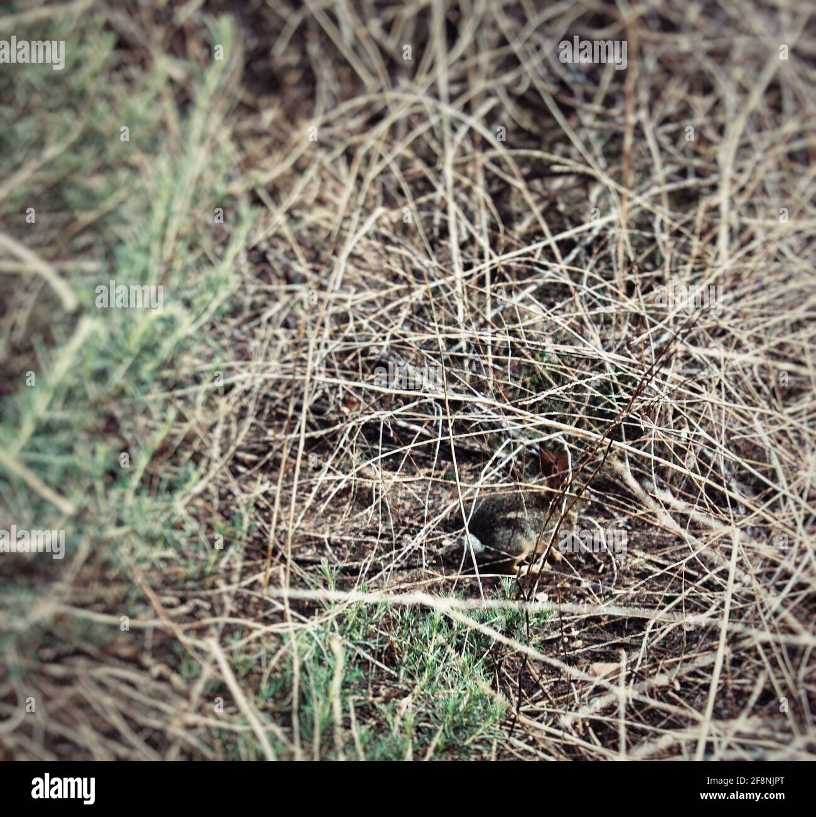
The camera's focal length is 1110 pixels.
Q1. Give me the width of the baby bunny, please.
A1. roughly 9 cm

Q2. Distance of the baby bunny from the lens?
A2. roughly 122 cm

